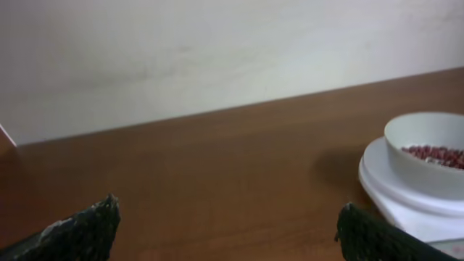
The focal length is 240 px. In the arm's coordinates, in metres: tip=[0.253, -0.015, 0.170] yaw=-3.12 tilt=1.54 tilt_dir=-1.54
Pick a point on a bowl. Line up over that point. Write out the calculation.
Bowl: at (421, 129)
Where the gripper would land: below the picture
Offset right in the picture ≈ 0.240 m
Offset up in the picture ≈ 0.213 m
Picture right, in the arm's axes = (cos(yaw), sin(yaw)) = (cos(-3.12), sin(-3.12)) = (-1.000, -0.022)
Picture up, in the arm's axes = (-sin(yaw), cos(yaw)) = (0.022, -1.000)
Move = offset right · picture right + offset up · picture up = 0.240 · (-1.000, -0.022) + 0.213 · (0.022, -1.000) = (-0.235, -0.218) m
Target = tip + move = (0.253, -0.015) + (-0.235, -0.218) = (0.018, -0.233) m
Length of the move = √((-0.235)² + (-0.218)²) = 0.321 m
Lined up before moving (within 0.02 m)? 0.321 ≥ 0.02, so no
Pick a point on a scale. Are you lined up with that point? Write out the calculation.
Scale: at (428, 216)
Where the gripper would land: below the picture
Offset right in the picture ≈ 0.183 m
Offset up in the picture ≈ 0.108 m
Picture right, in the arm's axes = (cos(yaw), sin(yaw)) = (cos(-3.12), sin(-3.12)) = (-1.000, -0.022)
Picture up, in the arm's axes = (-sin(yaw), cos(yaw)) = (0.022, -1.000)
Move = offset right · picture right + offset up · picture up = 0.183 · (-1.000, -0.022) + 0.108 · (0.022, -1.000) = (-0.181, -0.112) m
Target = tip + move = (0.253, -0.015) + (-0.181, -0.112) = (0.072, -0.127) m
Length of the move = √((-0.181)² + (-0.112)²) = 0.213 m
Lined up (within 0.02 m)? 0.213 ≥ 0.02, so no
